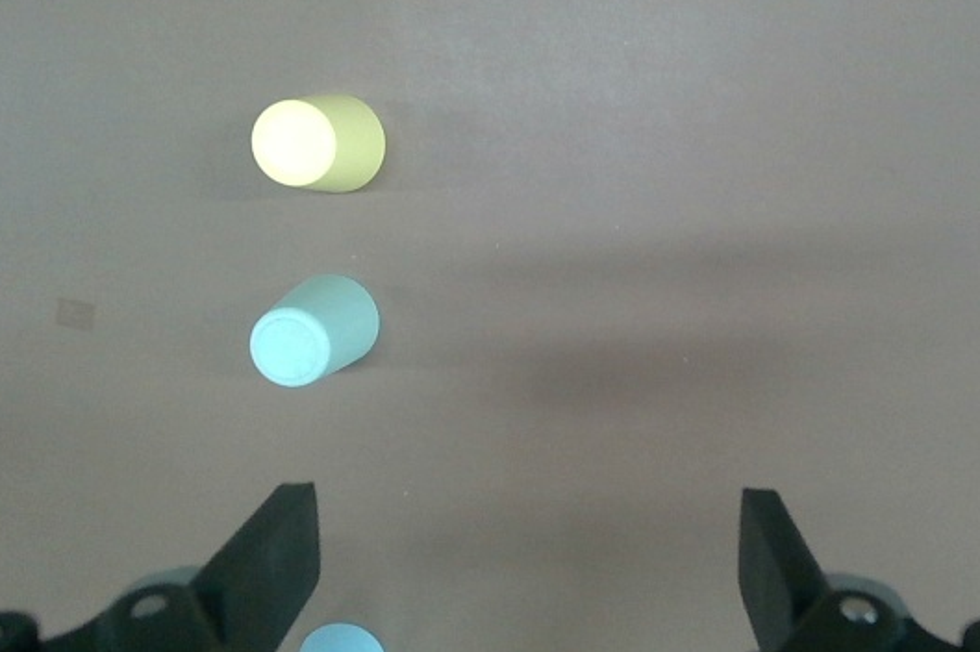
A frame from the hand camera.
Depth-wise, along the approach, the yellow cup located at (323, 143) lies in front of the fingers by 32 centimetres.
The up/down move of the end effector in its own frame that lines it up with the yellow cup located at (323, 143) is 9 centimetres up.
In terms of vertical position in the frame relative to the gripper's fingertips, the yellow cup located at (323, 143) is further up.
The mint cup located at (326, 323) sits 38 centimetres from the gripper's fingertips.
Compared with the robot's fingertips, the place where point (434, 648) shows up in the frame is lower.
